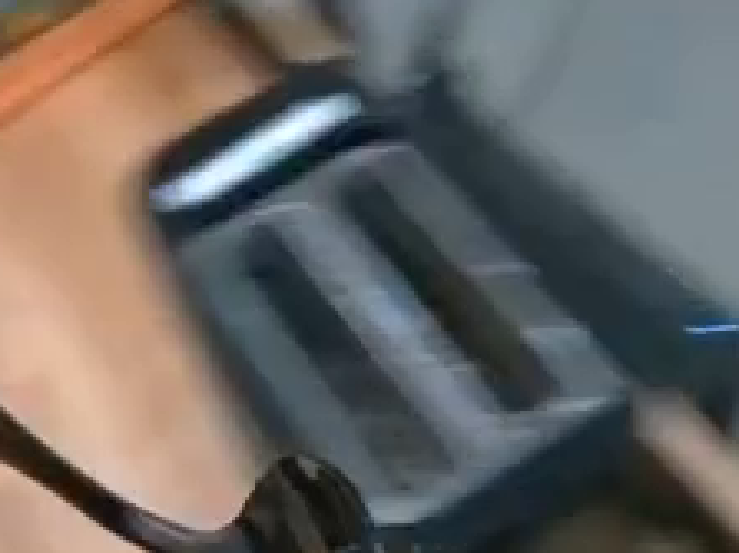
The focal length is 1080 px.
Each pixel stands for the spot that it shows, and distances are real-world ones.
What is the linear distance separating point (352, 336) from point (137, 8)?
0.414 m

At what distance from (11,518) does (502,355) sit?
300 mm

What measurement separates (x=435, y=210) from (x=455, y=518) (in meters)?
0.125

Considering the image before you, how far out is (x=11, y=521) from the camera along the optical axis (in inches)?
21.08

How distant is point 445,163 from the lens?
1.422ft

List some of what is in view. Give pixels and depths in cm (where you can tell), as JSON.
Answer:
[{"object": "toaster", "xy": [409, 312], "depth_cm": 39.6}, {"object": "metal spoon", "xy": [117, 504]}]

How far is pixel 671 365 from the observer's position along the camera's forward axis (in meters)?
0.380

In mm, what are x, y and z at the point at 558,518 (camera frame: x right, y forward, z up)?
(63, 358, -82)

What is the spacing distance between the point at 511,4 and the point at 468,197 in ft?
5.717

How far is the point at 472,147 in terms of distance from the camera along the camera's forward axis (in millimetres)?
450

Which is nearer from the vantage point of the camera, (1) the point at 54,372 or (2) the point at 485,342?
(2) the point at 485,342

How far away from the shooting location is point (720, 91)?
74.40 inches

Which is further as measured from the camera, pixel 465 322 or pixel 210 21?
pixel 210 21

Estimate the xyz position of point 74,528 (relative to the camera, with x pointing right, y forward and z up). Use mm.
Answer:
(-152, 528, -129)

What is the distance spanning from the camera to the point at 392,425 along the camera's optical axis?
36.9 cm

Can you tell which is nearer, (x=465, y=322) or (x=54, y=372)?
(x=465, y=322)

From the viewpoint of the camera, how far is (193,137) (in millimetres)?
453

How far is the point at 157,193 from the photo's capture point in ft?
1.429
